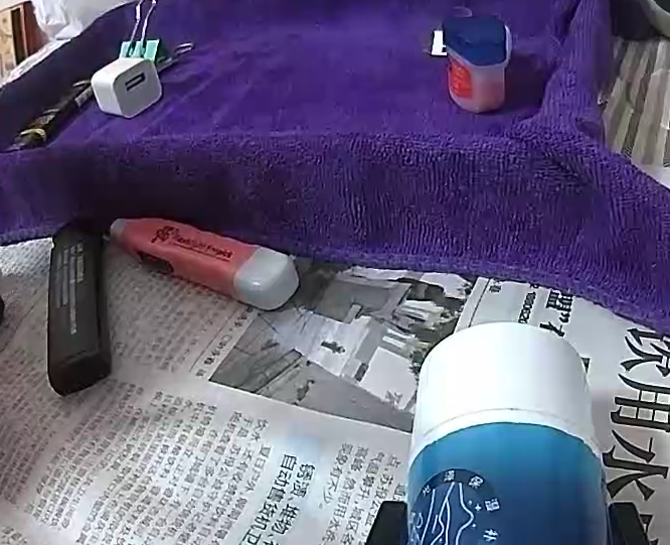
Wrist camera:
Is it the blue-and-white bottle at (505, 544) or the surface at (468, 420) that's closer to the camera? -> the blue-and-white bottle at (505, 544)
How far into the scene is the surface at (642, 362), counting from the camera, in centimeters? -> 13.7 centimeters
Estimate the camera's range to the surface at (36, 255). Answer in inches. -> 9.8 inches
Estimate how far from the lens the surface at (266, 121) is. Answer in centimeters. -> 26.8 centimeters
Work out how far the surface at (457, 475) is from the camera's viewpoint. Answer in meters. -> 0.092 meters
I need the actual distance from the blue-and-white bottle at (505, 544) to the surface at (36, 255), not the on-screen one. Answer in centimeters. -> 23.6 centimeters
